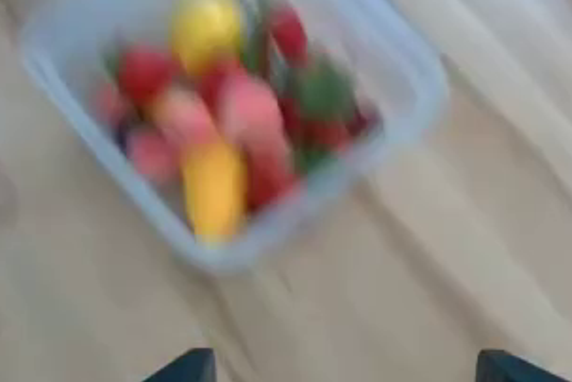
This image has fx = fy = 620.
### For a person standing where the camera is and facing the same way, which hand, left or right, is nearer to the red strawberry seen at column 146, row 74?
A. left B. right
A

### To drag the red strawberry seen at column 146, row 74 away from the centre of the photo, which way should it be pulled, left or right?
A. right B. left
B

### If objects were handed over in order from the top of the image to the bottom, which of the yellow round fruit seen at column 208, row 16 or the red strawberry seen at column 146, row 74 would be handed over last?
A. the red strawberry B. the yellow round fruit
A

